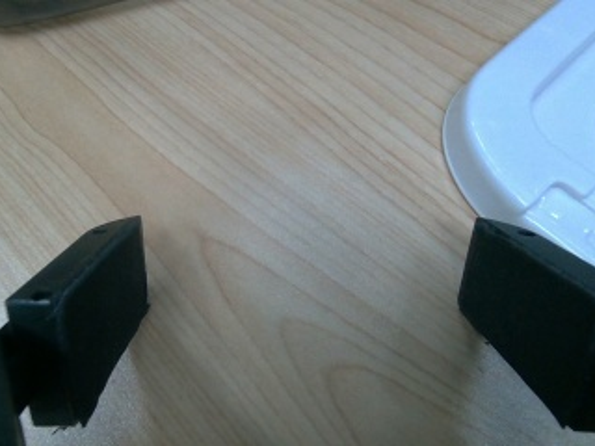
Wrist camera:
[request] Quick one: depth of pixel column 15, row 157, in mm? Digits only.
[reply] 116
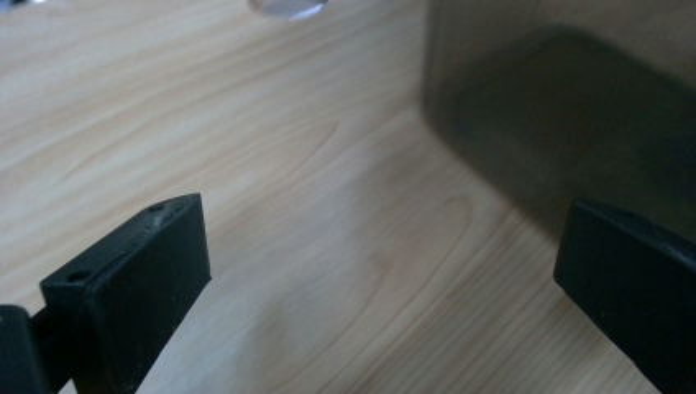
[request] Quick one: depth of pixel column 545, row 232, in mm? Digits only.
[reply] 135
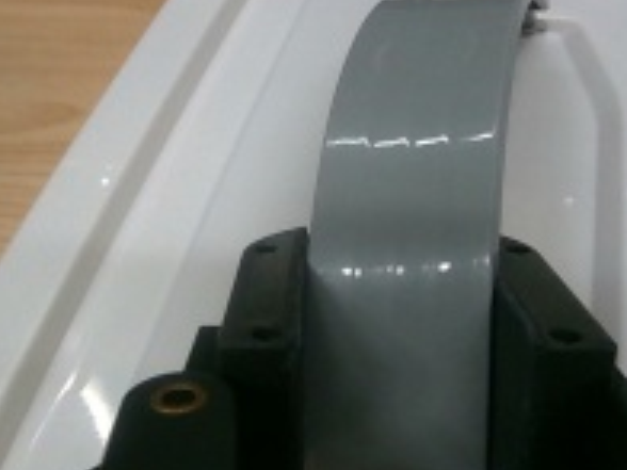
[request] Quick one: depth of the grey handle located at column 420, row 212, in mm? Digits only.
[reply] 95
